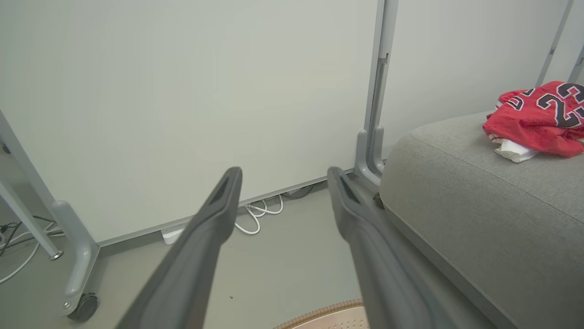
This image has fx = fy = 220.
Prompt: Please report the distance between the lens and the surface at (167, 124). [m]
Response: 0.581 m.

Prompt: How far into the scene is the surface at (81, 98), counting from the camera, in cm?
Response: 48.7 cm.

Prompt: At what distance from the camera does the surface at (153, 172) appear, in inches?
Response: 24.4 in.

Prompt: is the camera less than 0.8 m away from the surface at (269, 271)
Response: Yes.

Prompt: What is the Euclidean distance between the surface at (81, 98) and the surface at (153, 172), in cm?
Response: 23.7 cm.

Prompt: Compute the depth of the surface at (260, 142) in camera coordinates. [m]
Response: 0.706 m.

